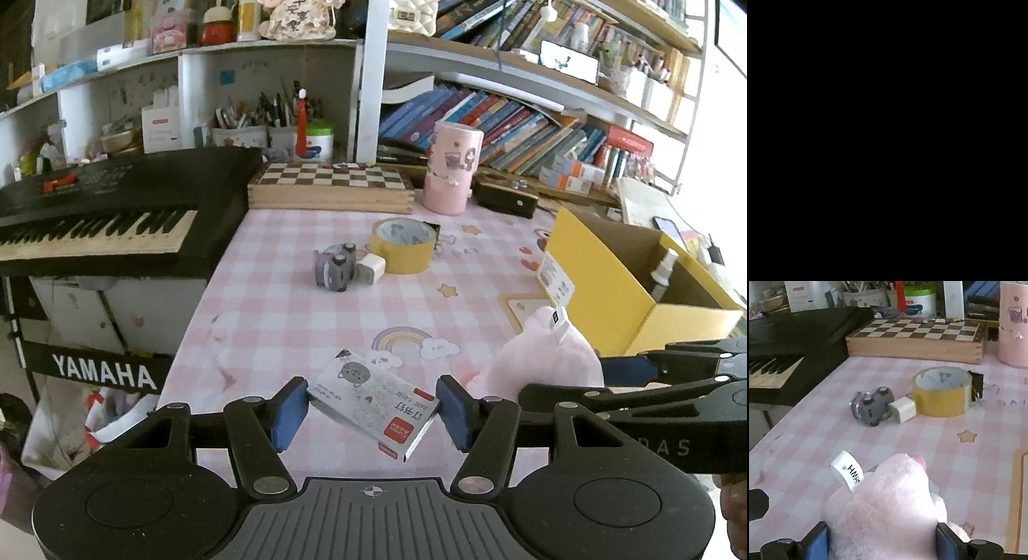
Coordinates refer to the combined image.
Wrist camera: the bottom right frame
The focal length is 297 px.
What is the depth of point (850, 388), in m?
0.51
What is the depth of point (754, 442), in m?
1.41
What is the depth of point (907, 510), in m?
0.13
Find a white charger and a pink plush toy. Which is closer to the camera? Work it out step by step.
White charger: pixel (902, 409), depth ≈ 40.1 cm
Pink plush toy: pixel (887, 516), depth ≈ 12.4 cm
Depths: 12.4 < 40.1
Answer: pink plush toy
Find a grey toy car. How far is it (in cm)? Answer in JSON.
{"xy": [872, 403], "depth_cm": 39.8}
